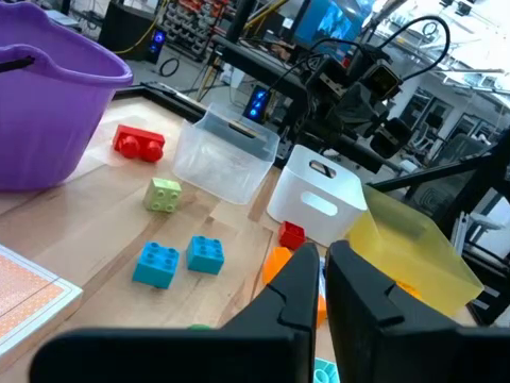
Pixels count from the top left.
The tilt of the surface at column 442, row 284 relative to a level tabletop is 90 deg.
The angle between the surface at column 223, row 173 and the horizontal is 81 deg.
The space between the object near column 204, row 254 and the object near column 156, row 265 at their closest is 19 millimeters.
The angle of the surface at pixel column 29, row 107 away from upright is 16 deg.
